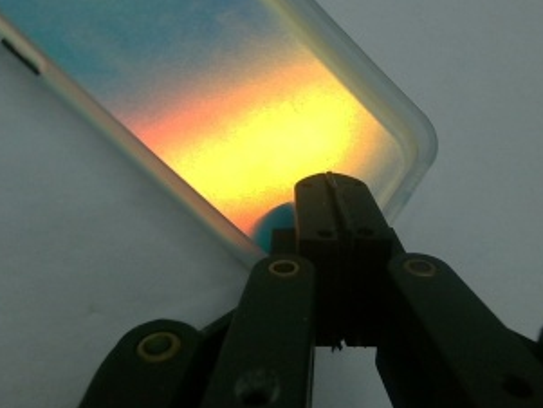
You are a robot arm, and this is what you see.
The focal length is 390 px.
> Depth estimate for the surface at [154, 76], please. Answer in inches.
Roughly 3.8 in from the viewpoint.
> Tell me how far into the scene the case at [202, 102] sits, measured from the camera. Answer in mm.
Depth: 99 mm.
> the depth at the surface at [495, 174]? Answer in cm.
It's roughly 14.4 cm from the lens.
